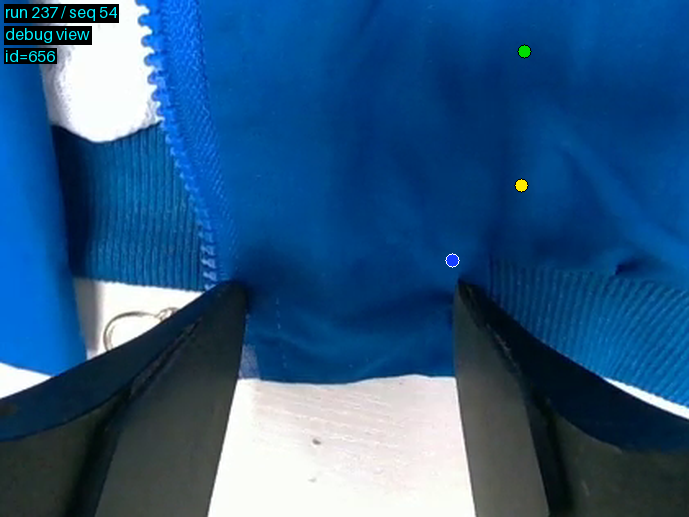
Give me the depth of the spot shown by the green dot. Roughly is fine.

It's 0.11 m away.

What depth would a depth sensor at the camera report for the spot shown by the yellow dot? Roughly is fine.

0.13 m, roughly.

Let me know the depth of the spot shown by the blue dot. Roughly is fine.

The spot shown by the blue dot sits about 0.14 m away.

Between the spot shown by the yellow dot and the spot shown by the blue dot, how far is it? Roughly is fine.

They're about 0.02 m apart.

